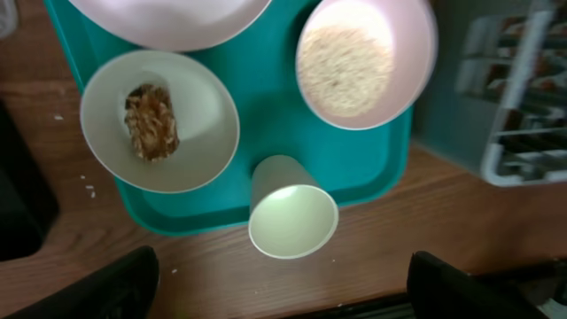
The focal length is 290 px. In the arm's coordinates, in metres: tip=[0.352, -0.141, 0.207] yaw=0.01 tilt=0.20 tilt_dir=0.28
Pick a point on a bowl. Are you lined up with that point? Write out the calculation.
Bowl: at (205, 114)
Spot straight below the gripper: (243, 112)
Offset right in the image ≈ -0.035 m
Offset up in the image ≈ 0.002 m
Image right, in the arm's axes = (cos(yaw), sin(yaw)) = (cos(0.01), sin(0.01)) = (1.000, 0.010)
Image up, in the arm's axes = (-sin(yaw), cos(yaw)) = (-0.010, 1.000)
Move = offset right × image right + offset up × image up = -0.035 × (1.000, 0.010) + 0.002 × (-0.010, 1.000) = (-0.035, 0.002) m
New position = tip + move = (0.352, -0.141) + (-0.035, 0.002) = (0.317, -0.139) m
Distance to move = √((-0.035)² + 0.002²) = 0.035 m
Lined up (within 0.02 m)? 0.035 ≥ 0.02, so no
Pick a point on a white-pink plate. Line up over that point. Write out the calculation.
White-pink plate: at (164, 25)
Spot straight below the gripper: (243, 112)
Offset right in the image ≈ -0.062 m
Offset up in the image ≈ 0.078 m
Image right, in the arm's axes = (cos(yaw), sin(yaw)) = (cos(0.01), sin(0.01)) = (1.000, 0.010)
Image up, in the arm's axes = (-sin(yaw), cos(yaw)) = (-0.010, 1.000)
Move = offset right × image right + offset up × image up = -0.062 × (1.000, 0.010) + 0.078 × (-0.010, 1.000) = (-0.063, 0.077) m
New position = tip + move = (0.352, -0.141) + (-0.063, 0.077) = (0.289, -0.064) m
Distance to move = √((-0.063)² + 0.077²) = 0.099 m
Lined up before moving (within 0.02 m)? 0.099 ≥ 0.02, so no
